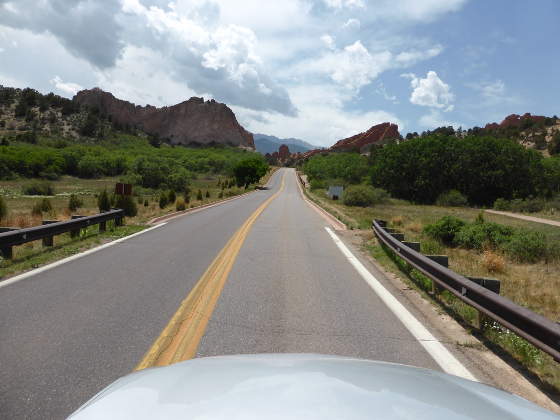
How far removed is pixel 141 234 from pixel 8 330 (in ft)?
27.3

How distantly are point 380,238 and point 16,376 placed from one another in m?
9.77

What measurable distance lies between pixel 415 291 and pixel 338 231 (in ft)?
30.7

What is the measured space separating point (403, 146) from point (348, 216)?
114 feet

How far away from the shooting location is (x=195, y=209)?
24.5 metres

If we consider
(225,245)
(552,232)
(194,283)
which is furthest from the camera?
(552,232)

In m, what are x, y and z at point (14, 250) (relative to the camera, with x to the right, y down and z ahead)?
(-6.29, 0.97, 9.20)

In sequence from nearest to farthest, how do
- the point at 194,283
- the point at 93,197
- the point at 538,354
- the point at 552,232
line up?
1. the point at 538,354
2. the point at 194,283
3. the point at 552,232
4. the point at 93,197

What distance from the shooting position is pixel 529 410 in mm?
2045

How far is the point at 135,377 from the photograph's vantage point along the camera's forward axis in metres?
2.41

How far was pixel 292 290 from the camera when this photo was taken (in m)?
6.87

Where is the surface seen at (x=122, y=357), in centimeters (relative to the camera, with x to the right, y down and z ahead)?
(-159, 149, 392)

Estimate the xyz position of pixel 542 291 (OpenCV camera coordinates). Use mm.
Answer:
(5053, 1572, 7465)

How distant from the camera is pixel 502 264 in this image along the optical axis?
360 inches

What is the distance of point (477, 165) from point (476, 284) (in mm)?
51427

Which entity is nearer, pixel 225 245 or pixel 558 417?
pixel 558 417

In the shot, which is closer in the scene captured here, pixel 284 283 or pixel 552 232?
pixel 284 283

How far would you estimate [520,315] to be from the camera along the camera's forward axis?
4000 mm

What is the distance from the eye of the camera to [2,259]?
7.58 m

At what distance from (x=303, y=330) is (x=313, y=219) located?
16640mm

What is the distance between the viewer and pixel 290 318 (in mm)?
5367

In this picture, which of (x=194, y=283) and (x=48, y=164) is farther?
(x=48, y=164)

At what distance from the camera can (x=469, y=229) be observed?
42.8ft
